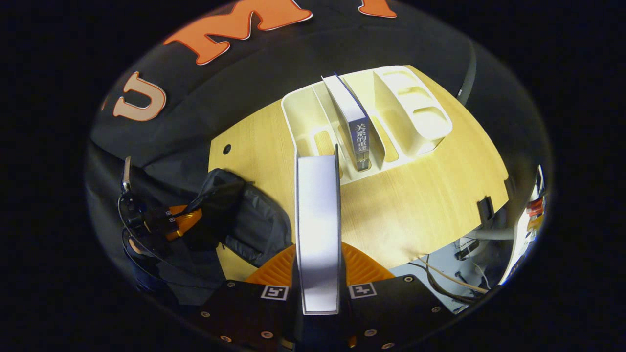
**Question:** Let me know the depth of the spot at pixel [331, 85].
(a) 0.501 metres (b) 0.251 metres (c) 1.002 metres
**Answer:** b

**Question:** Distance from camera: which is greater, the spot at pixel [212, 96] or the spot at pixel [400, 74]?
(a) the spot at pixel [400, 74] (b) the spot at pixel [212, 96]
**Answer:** b

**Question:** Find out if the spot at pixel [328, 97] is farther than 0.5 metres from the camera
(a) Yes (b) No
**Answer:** b

